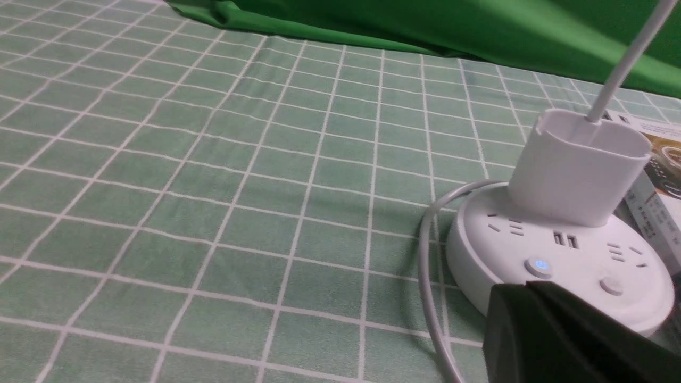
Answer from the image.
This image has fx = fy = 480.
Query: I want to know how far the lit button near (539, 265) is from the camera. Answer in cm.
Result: 28.1 cm
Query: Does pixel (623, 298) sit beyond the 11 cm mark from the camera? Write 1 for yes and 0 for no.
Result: 1
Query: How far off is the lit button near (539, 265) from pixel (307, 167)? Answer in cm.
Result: 19.2 cm
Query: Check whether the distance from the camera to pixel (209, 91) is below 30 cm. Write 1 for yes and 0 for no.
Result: 0
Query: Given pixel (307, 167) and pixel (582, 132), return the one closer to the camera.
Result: Pixel (582, 132)
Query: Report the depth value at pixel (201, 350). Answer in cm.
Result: 24.4 cm
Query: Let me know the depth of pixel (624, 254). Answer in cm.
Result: 30.6 cm
